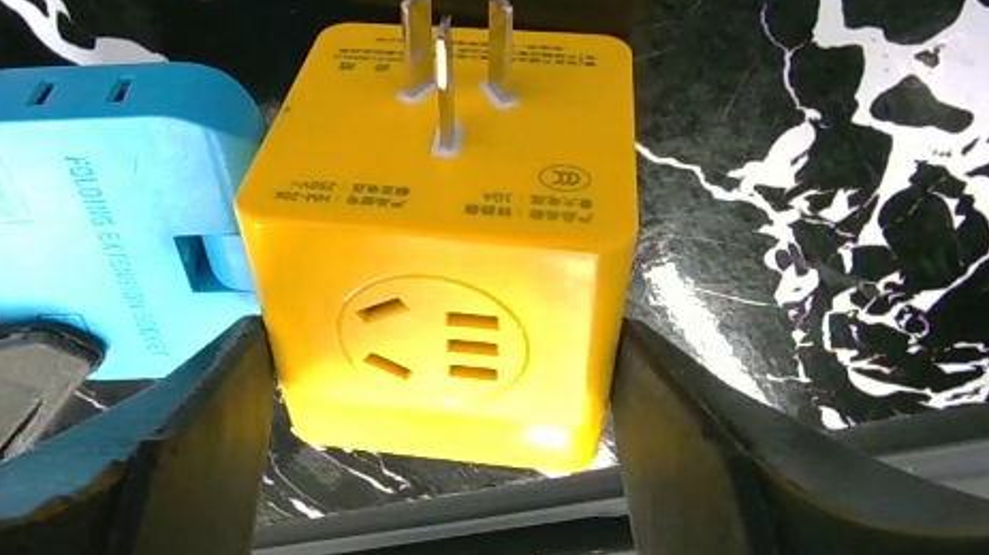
If the picture were rotated 90 degrees to the left, would the yellow cube socket sit below or above the blue block seen at (82,186)?
Answer: Above
From the camera's viewpoint, would 'go right of the yellow cube socket' be a good hint for finding the blue block seen at (82,186)?
Answer: No
